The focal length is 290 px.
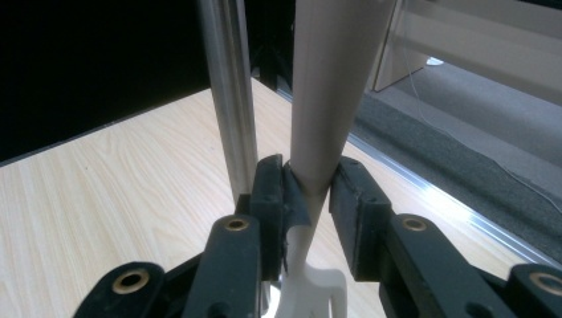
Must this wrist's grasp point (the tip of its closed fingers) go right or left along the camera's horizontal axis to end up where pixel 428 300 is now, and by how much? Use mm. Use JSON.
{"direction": "right", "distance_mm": 17}

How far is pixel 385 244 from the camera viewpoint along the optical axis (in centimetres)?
7.4

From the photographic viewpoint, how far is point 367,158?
52.3 centimetres

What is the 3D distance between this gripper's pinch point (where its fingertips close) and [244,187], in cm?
7.0

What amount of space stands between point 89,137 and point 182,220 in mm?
291

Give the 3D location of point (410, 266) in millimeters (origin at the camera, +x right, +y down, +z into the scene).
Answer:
(26, 22, 58)

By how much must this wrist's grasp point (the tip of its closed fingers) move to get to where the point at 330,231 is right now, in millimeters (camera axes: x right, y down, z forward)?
(63, 98, 301)

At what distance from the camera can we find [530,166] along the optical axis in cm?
154.4

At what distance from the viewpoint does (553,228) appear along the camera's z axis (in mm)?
1283

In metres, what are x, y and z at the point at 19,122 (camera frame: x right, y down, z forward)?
(-0.604, -0.083, 0.661)

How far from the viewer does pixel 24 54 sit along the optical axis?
63.3cm

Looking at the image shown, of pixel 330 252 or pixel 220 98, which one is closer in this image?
pixel 220 98

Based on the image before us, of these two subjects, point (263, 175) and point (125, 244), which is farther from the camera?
point (125, 244)

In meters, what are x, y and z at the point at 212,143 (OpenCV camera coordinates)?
(-0.128, -0.028, 0.544)

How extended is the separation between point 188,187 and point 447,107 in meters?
1.95

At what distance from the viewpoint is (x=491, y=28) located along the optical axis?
1361mm

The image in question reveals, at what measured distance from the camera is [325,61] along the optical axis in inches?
2.49

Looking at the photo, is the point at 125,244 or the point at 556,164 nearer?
the point at 125,244

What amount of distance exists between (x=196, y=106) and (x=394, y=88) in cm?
180.6

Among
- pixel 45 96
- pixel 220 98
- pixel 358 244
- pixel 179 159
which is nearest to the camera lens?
pixel 358 244

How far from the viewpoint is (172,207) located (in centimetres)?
44.0

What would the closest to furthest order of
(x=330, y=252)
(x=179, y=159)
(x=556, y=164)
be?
(x=330, y=252), (x=179, y=159), (x=556, y=164)

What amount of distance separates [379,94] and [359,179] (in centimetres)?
208.7

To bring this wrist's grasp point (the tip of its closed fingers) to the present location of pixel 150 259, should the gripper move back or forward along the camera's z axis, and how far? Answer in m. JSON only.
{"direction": "forward", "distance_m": 0.268}

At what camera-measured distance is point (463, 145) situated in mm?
1659

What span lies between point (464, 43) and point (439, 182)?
72.9 cm

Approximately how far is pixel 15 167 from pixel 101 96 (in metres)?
0.34
